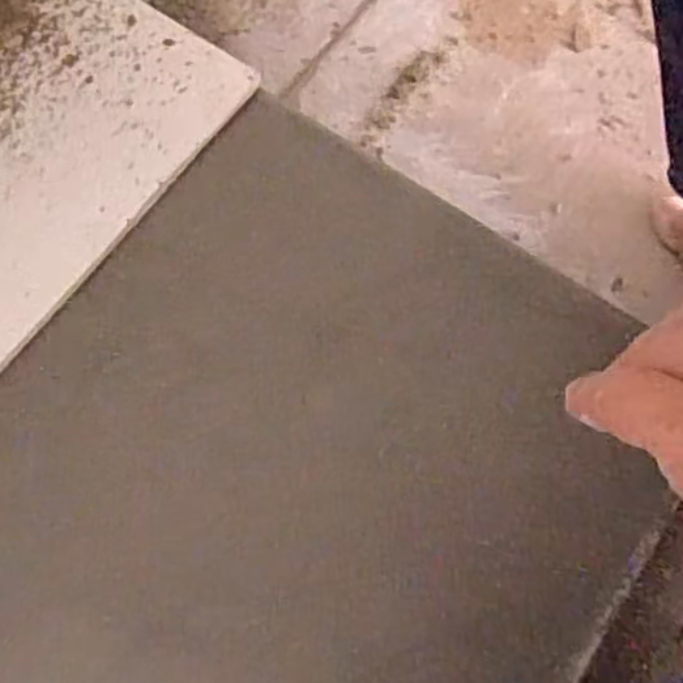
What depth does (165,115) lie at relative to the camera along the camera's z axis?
0.52m

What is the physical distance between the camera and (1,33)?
514mm

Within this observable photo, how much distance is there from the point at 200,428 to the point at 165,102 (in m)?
0.23

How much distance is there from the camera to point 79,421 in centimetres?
47.5

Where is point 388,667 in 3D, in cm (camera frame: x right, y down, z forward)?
(2.1, 16.7, 43.8)

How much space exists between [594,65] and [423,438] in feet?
1.27

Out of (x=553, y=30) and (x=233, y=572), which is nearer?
(x=233, y=572)

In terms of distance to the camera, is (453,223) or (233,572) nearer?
(233,572)

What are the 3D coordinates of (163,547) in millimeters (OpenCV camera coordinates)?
(-106, 120, 467)

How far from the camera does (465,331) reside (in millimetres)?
513

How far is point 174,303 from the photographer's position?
499 mm

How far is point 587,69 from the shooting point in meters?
0.68

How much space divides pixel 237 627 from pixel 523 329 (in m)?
0.24

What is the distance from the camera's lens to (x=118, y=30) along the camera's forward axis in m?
0.53

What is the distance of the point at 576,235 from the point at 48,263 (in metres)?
0.39

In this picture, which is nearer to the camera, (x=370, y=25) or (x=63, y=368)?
(x=63, y=368)

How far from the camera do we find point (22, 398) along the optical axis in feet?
1.53

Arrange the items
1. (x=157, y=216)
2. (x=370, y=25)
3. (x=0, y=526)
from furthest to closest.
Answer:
(x=370, y=25)
(x=157, y=216)
(x=0, y=526)

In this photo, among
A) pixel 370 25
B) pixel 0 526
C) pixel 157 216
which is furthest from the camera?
pixel 370 25

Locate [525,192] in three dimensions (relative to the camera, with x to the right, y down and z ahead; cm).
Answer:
(14.3, -12.0, 63.8)

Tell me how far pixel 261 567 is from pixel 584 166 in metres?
0.41

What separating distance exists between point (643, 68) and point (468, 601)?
1.557ft

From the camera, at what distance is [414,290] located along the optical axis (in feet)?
1.70
